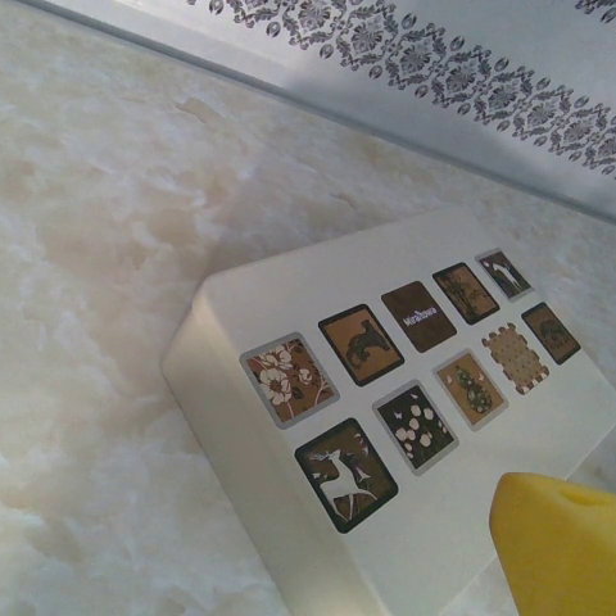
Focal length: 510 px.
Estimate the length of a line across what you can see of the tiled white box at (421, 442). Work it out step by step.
Physical size ≈ 17.7 cm
Opposite edges: (315, 245), (487, 564)
Size in pixels = √((487 - 315)² + (564 - 245)²) = 362 px
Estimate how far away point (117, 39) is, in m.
0.46
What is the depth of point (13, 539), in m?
0.23
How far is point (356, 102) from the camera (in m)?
0.56
